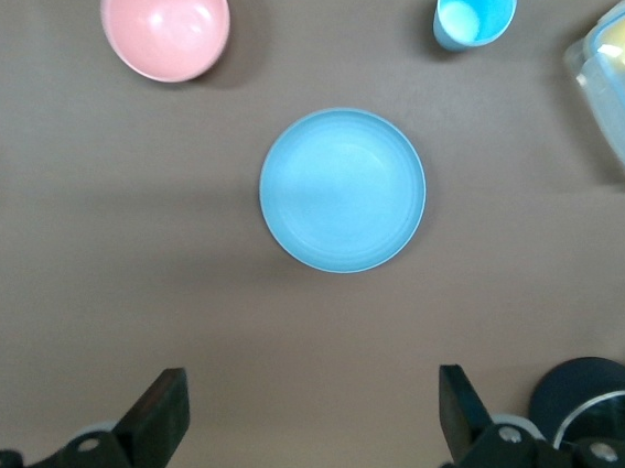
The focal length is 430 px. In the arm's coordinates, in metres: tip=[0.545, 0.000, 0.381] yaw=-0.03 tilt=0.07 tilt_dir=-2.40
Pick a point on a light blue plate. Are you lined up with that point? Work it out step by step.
Light blue plate: pixel (342, 181)
Where the gripper would land: (347, 213)
Gap right in the picture ~ -0.005 m
Gap up in the picture ~ 0.041 m
Picture right, in the arm's axes = (cos(yaw), sin(yaw)) = (cos(-0.03), sin(-0.03)) = (1.000, -0.030)
Picture up, in the arm's axes = (-sin(yaw), cos(yaw)) = (0.030, 1.000)
Move = gap right * picture right + gap up * picture up = -0.005 * (1.000, -0.030) + 0.041 * (0.030, 1.000) = (-0.004, 0.041) m
Goal = tip + move = (0.545, 0.000) + (-0.004, 0.041) = (0.541, 0.041) m
Length of the move = sqrt((-0.004)**2 + 0.041**2) = 0.041 m
Lined up (within 0.02 m)? 0.041 >= 0.02, so no
